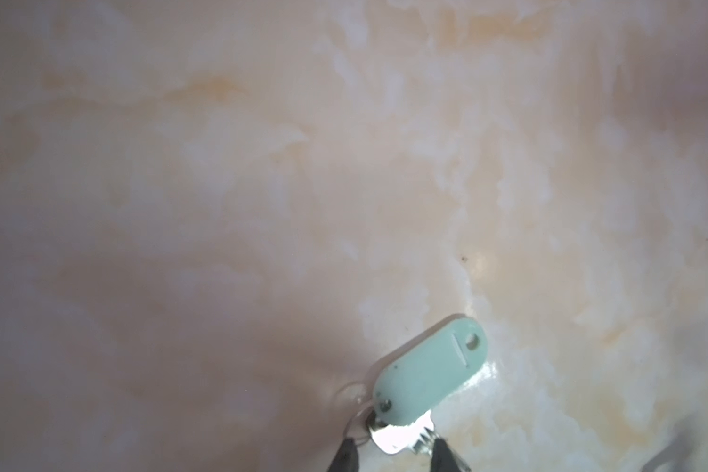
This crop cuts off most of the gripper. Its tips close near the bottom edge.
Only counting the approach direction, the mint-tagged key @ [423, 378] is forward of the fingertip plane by 2.5cm.
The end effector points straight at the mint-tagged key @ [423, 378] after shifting 1.1cm to the right and 0.4cm up.
